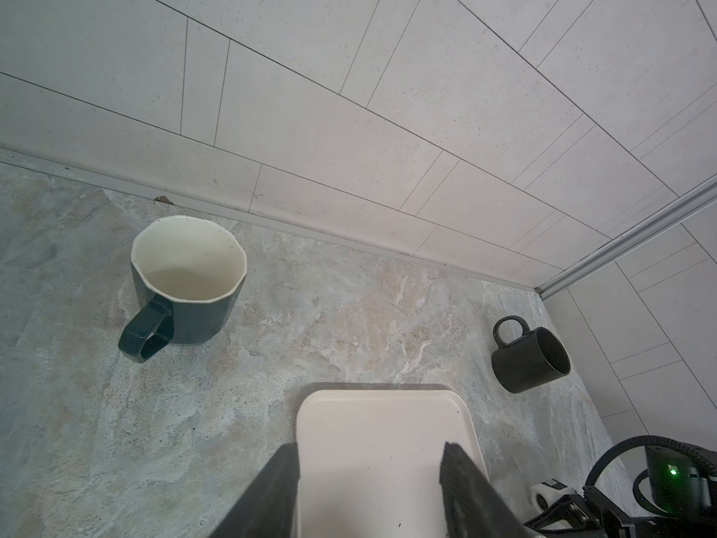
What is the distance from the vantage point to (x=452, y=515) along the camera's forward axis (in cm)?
7.8

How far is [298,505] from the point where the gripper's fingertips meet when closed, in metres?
0.260

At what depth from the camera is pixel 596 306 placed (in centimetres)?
72.9

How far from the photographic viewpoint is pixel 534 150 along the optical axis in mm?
482

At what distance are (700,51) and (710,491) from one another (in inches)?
19.53

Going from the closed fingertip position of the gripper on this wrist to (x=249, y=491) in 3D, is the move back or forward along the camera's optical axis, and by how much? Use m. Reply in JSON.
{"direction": "back", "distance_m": 0.020}

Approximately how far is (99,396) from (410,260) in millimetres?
483

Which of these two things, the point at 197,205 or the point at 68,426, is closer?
the point at 68,426

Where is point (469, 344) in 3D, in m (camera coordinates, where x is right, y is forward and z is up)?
(0.209, 0.547, -0.134)

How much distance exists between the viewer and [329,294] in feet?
1.484

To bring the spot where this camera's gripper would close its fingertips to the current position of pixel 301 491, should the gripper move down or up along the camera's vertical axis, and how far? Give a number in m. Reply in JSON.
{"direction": "down", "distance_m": 0.154}

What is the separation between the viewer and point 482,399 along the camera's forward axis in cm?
48.7

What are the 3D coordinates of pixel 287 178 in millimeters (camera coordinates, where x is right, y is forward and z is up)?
(-105, 458, 123)

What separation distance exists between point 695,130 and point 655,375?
1.491 ft

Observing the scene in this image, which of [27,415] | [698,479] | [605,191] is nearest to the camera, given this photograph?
[27,415]

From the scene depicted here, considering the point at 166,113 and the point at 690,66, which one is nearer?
the point at 166,113

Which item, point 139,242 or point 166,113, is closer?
point 139,242

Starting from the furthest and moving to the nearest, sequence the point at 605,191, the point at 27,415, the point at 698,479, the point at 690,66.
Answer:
1. the point at 605,191
2. the point at 690,66
3. the point at 698,479
4. the point at 27,415

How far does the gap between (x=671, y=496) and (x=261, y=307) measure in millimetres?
502

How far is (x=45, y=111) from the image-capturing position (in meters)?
0.347

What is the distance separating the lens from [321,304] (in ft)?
1.431

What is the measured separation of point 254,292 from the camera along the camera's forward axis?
396 millimetres

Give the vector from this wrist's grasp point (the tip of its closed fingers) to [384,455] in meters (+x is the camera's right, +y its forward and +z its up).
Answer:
(0.030, 0.263, -0.158)

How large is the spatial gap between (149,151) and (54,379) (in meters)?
0.263

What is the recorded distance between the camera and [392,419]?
1.265 feet

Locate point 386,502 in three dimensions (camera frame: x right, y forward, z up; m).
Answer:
(0.033, 0.326, -0.248)

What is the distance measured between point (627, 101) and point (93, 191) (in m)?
0.720
